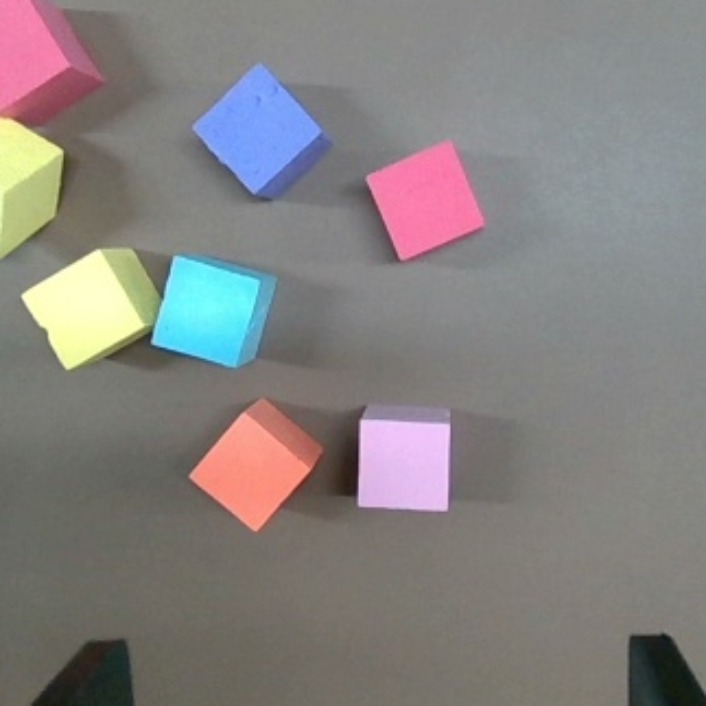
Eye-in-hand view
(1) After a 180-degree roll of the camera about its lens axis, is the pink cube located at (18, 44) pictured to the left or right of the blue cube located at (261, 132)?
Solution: right
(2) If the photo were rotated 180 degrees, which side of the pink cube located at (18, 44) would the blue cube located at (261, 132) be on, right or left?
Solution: left
